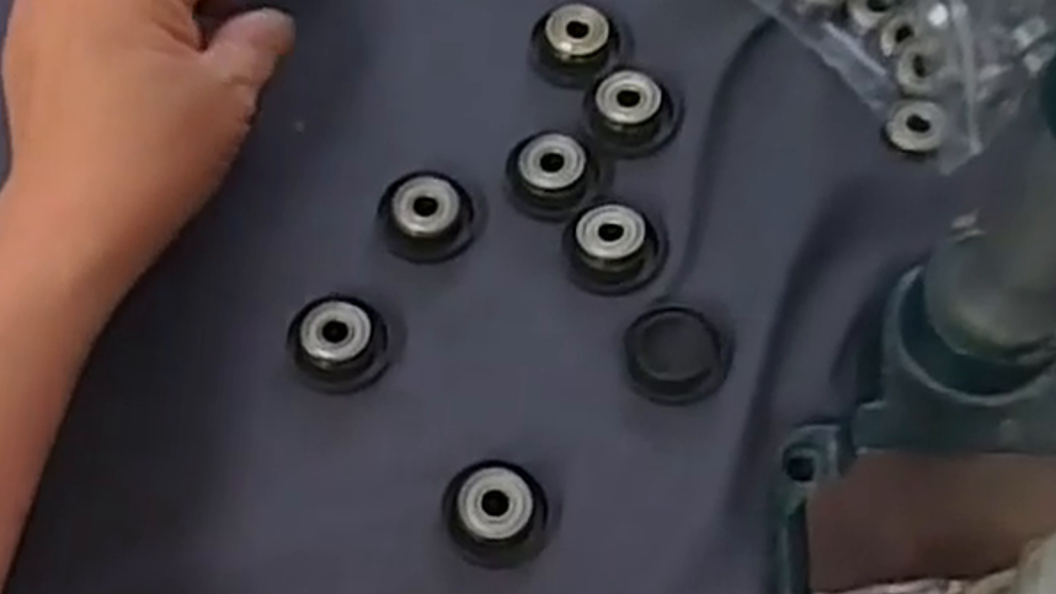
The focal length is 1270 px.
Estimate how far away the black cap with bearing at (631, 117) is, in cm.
42.6
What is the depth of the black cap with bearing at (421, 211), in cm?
41.5
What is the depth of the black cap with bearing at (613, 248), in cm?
40.6
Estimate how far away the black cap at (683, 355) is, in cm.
39.8
